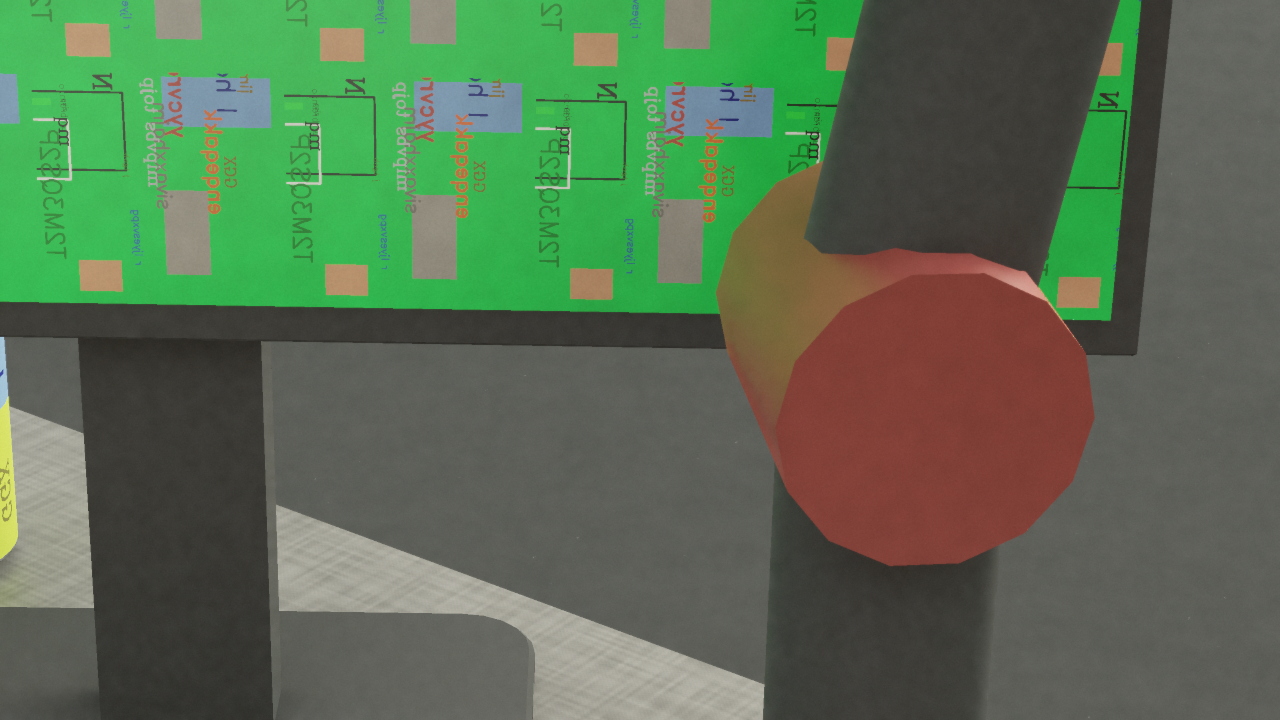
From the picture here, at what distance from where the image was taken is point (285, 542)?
106.0cm

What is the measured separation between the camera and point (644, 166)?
2.736 feet

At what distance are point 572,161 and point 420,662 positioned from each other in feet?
0.69

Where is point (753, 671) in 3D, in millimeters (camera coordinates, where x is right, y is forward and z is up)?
(88, 2234, -242)

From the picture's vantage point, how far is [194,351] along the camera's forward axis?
2.843 ft

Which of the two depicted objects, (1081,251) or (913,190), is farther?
(1081,251)

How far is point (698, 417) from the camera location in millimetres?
2665

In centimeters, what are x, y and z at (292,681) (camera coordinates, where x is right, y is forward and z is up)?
(-11.4, 94.6, -10.6)

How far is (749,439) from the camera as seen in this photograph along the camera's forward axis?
8.608 ft

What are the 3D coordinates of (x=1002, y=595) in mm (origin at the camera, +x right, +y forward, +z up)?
(298, 2359, -193)

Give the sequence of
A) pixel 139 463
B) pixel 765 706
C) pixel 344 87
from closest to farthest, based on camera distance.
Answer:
pixel 765 706 → pixel 344 87 → pixel 139 463

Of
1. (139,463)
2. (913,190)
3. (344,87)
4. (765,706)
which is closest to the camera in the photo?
(913,190)

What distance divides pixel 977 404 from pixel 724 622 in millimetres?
1626

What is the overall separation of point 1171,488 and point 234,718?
1.74 meters

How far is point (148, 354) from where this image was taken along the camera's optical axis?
2.844 feet

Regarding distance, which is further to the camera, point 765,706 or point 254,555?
point 254,555

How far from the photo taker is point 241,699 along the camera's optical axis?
915 millimetres

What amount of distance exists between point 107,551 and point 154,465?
0.111 ft

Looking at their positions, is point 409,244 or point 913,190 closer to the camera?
point 913,190

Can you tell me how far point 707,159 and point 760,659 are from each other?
1.45 meters

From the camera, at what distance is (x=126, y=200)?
83.6cm

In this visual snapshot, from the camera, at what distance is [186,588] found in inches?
35.39

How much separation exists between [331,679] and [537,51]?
0.798 feet
